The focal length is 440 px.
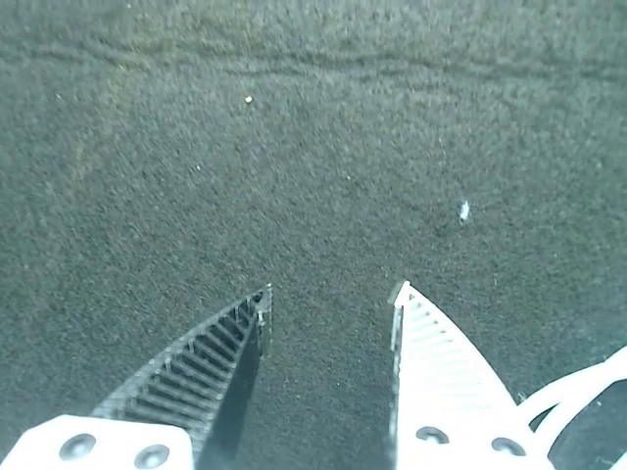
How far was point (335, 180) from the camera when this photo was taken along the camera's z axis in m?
0.16

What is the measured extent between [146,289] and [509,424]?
0.14 meters

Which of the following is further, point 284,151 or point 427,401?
point 284,151

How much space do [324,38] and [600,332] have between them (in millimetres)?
140

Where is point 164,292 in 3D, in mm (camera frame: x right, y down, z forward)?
(-54, 25, 172)

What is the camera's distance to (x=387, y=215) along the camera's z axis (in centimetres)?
16.0

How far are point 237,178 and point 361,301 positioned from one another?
0.215ft

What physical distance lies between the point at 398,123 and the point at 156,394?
12.0cm

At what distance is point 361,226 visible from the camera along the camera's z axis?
16.1 cm

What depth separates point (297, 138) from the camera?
16.7 centimetres

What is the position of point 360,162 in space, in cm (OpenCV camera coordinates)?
(2.0, -2.4, 16.3)

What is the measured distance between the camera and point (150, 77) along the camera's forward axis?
0.587 feet

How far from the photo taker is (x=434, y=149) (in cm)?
15.9

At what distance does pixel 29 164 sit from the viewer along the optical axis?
18.5 centimetres

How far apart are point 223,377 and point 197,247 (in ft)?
0.27

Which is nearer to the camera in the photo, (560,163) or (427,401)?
(427,401)

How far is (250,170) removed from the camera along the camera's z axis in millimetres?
169

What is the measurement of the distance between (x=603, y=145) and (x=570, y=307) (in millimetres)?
56

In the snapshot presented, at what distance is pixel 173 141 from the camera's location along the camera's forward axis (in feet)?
0.57

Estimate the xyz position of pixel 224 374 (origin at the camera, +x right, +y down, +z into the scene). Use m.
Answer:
(-0.017, 0.031, 0.095)
